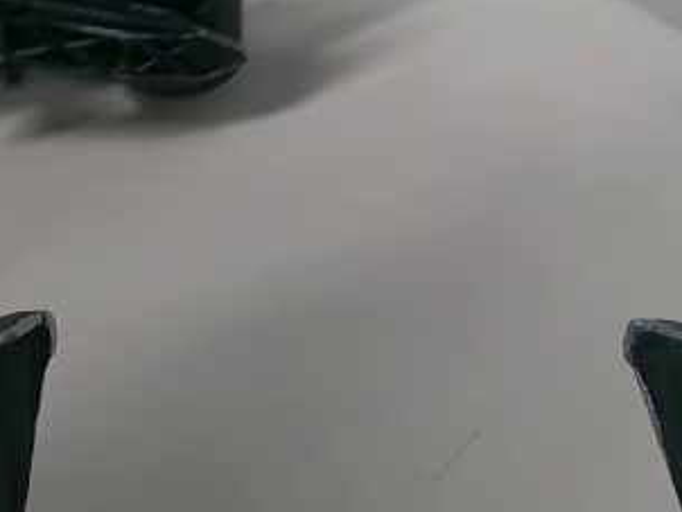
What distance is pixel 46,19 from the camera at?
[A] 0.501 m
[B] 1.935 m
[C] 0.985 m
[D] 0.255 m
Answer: D
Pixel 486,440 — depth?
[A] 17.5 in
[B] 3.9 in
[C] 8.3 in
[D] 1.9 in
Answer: C
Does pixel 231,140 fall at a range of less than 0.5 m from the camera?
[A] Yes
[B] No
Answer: A
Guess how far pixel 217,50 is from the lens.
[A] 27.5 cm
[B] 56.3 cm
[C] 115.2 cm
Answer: A
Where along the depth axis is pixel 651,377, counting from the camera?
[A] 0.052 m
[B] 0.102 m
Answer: B
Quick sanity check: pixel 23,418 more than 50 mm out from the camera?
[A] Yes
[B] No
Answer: A
